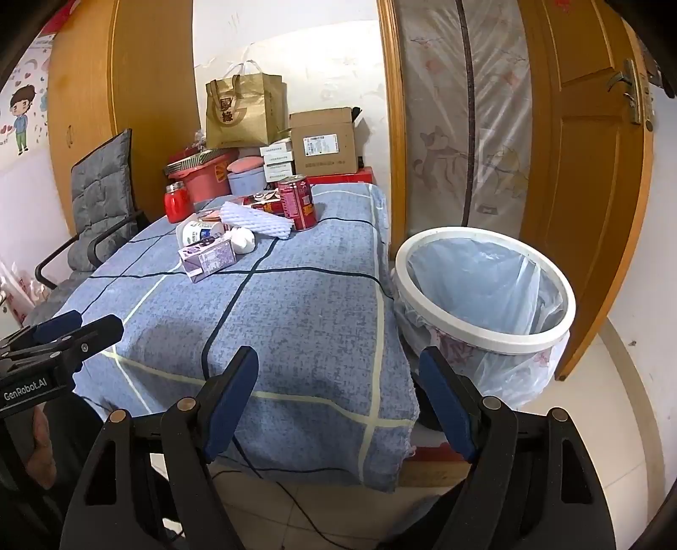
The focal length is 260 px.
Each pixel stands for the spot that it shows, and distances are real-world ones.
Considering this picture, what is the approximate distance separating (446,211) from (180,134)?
1.50 metres

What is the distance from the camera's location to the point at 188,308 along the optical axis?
269 mm

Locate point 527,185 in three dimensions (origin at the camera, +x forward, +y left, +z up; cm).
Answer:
(116.4, -113.5, 58.7)

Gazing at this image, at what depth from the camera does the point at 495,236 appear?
1.164 ft

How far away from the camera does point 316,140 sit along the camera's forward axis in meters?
0.89

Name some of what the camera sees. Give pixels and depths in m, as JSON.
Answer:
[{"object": "lined bin", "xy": [487, 288], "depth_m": 0.377}]

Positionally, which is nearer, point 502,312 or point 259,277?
point 259,277

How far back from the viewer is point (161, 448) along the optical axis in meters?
0.06

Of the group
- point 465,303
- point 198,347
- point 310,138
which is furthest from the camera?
point 310,138

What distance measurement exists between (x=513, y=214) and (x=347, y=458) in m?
1.63

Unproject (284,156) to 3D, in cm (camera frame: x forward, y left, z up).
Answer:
(92.7, 20.6, 50.6)

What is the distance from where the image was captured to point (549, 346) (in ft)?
0.60

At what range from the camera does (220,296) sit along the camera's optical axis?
0.920ft

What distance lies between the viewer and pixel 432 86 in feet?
3.27

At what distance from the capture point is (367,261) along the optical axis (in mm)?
328

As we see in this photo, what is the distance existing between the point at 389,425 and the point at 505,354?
0.417 ft

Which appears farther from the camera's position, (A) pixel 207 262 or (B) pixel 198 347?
(A) pixel 207 262

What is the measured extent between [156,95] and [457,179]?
1598 millimetres
